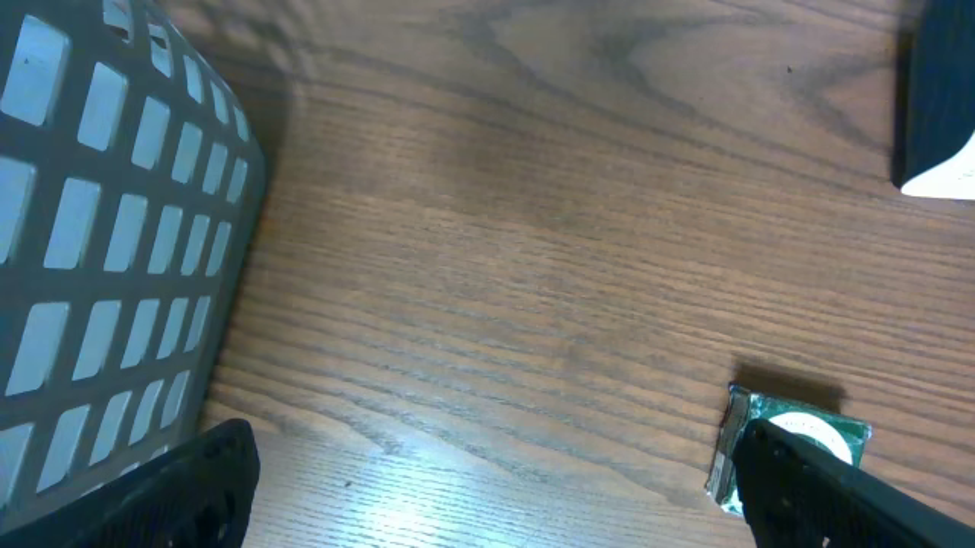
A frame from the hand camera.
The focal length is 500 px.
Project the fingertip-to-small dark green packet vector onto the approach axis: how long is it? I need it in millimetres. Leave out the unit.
116
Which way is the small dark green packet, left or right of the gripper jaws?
right
